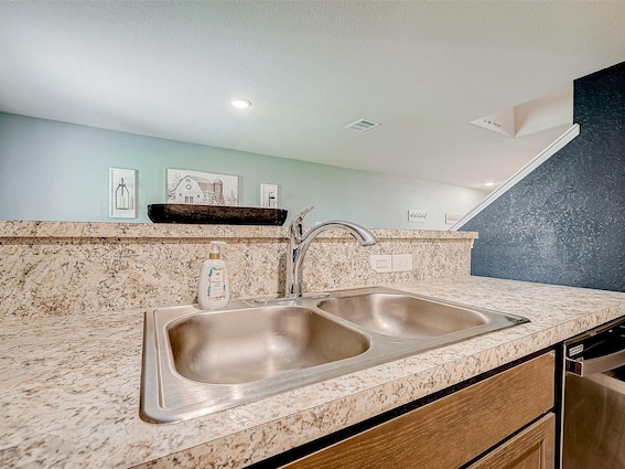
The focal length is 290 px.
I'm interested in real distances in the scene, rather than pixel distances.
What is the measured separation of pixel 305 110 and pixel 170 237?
2.24m

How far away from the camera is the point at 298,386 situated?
37 cm

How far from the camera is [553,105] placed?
296 centimetres

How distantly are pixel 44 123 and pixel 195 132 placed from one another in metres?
1.39

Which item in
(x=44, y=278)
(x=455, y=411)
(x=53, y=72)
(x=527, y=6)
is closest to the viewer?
(x=455, y=411)

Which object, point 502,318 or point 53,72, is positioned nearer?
point 502,318

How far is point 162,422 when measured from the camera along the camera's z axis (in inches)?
11.7

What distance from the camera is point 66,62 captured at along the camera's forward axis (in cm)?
195

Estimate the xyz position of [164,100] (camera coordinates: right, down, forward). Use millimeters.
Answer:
(-1261, -1137, 2499)

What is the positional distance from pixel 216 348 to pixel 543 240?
232 centimetres

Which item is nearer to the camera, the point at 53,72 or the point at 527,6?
the point at 527,6

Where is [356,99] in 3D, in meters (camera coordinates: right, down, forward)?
(0.37, -1.13, 2.47)

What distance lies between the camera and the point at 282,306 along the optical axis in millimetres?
805

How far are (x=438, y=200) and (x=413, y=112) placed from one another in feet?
11.7

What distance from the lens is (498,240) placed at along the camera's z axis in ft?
7.32

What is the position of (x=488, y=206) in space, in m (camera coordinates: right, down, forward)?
(1.38, -0.22, 2.30)

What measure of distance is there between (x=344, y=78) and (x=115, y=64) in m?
1.58

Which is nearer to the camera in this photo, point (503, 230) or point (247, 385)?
point (247, 385)

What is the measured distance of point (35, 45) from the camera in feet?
5.88

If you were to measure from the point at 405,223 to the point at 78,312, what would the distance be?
5233mm

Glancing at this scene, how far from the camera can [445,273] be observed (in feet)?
4.35

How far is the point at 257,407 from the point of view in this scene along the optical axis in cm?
33

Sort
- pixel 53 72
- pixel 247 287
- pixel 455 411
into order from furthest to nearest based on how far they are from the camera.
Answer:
pixel 53 72 → pixel 247 287 → pixel 455 411
